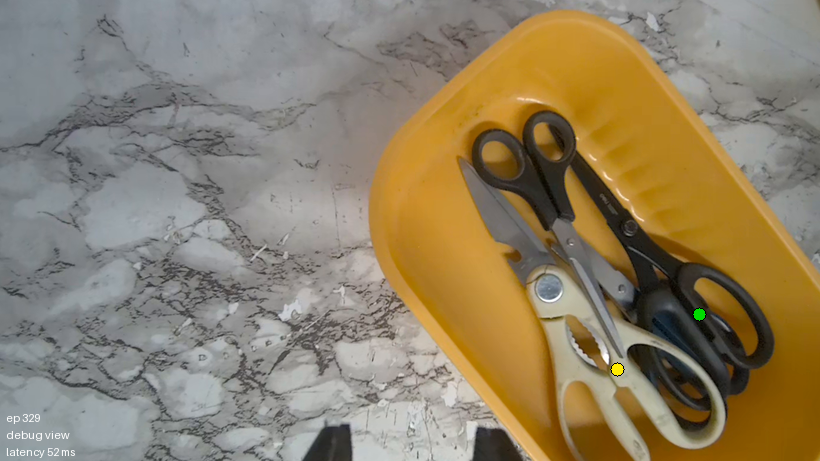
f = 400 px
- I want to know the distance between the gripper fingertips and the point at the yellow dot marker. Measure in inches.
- 6 inches
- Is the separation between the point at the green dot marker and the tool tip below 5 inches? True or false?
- False
